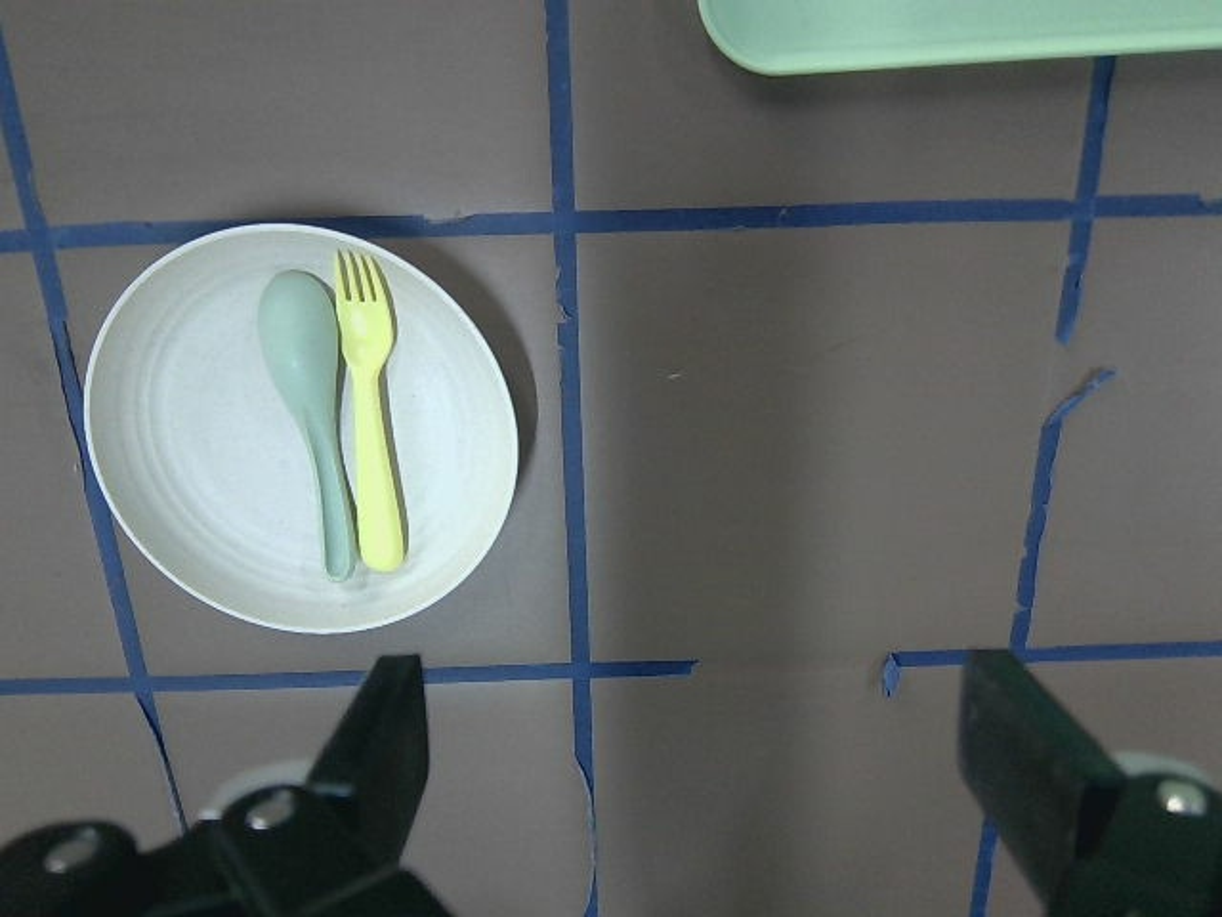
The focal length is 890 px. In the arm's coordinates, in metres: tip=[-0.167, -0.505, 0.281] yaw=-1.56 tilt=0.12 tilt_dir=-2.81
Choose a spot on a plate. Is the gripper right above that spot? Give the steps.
Plate: pixel (189, 447)
Spot straight below the gripper: (640, 350)
Error right in the image ≈ -0.220 m
Error up in the image ≈ -0.043 m
Image right, in the arm's axes = (cos(yaw), sin(yaw)) = (cos(-1.56), sin(-1.56)) = (0.011, -1.000)
Image up, in the arm's axes = (-sin(yaw), cos(yaw)) = (1.000, 0.011)
Move = error right · image right + error up · image up = -0.220 · (0.011, -1.000) + (-0.043) · (1.000, 0.011) = (-0.045, 0.220) m
New position = tip + move = (-0.167, -0.505) + (-0.045, 0.220) = (-0.212, -0.285) m
Distance to move = √((-0.045)² + 0.220²) = 0.225 m
Lined up (within 0.02 m)? 0.225 ≥ 0.02, so no
